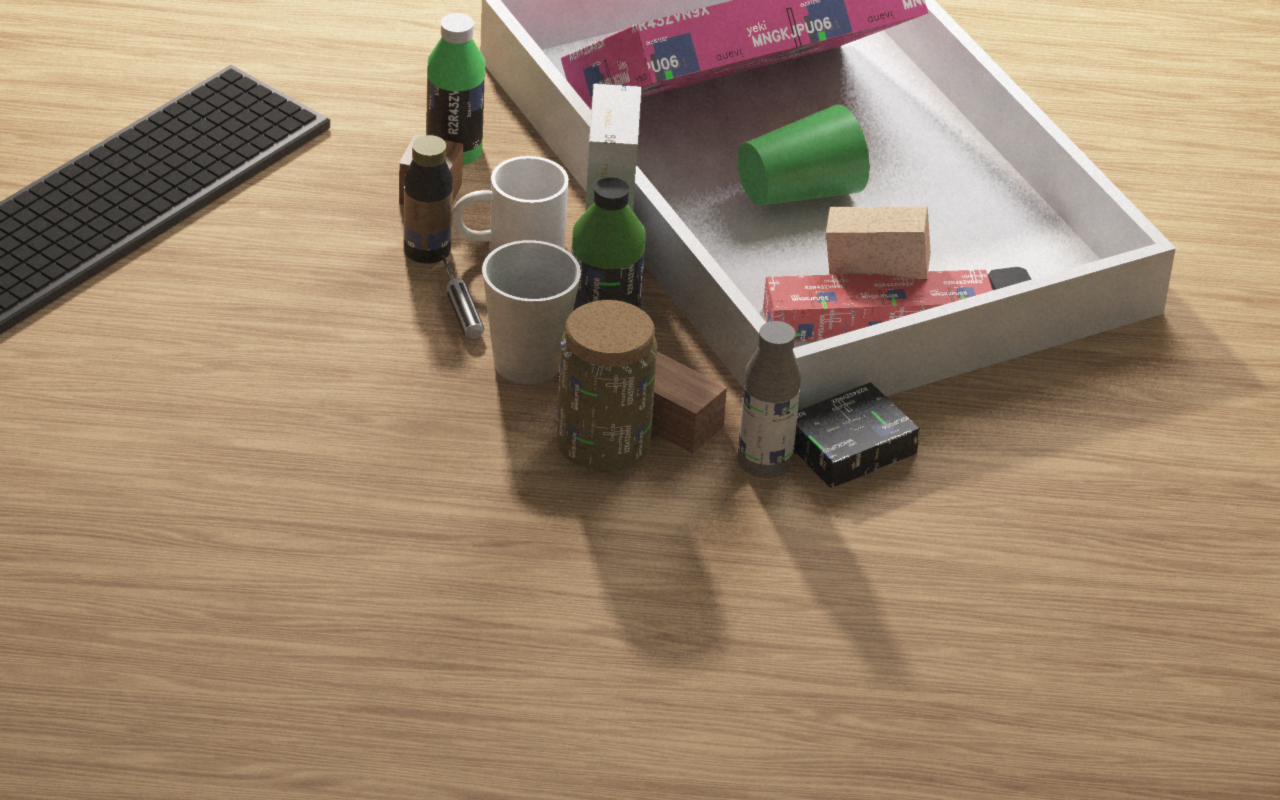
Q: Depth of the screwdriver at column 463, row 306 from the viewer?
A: Approximately 3.28 m.
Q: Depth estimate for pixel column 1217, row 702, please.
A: Depth: 2.97 m.
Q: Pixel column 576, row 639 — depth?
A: Approximately 2.99 m.
